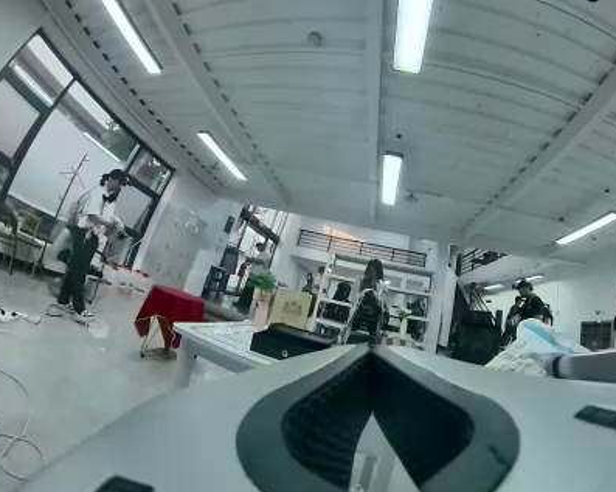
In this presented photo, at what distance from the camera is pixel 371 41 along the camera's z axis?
1.284 m

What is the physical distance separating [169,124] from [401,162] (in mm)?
4007

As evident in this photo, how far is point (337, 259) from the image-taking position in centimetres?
466.0

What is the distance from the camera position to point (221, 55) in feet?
6.822

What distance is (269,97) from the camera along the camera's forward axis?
250.8 centimetres

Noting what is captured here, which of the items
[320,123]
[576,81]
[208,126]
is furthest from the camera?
[208,126]

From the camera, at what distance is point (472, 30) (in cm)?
99.1

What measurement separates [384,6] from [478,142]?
5.726 ft

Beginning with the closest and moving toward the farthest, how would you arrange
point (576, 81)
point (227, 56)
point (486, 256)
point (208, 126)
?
point (576, 81) → point (227, 56) → point (208, 126) → point (486, 256)

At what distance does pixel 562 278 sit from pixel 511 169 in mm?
4244

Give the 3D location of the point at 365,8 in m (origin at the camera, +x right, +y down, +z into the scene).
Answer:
(0.295, -1.750, 1.207)

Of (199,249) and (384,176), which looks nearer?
(384,176)

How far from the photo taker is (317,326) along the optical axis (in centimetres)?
439.5

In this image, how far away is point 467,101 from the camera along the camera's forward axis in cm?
158.4

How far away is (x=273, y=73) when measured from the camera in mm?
2152

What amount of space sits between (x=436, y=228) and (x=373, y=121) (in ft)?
9.756

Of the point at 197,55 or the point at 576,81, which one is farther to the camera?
the point at 197,55

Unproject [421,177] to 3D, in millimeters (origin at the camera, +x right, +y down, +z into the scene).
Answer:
(1614, -1000, 3029)

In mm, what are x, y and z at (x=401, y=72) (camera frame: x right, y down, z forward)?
(732, -1535, 1614)

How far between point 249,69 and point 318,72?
2.637ft

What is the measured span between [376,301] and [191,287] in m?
4.368

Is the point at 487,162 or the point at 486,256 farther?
the point at 486,256

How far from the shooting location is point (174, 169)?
181.06 inches
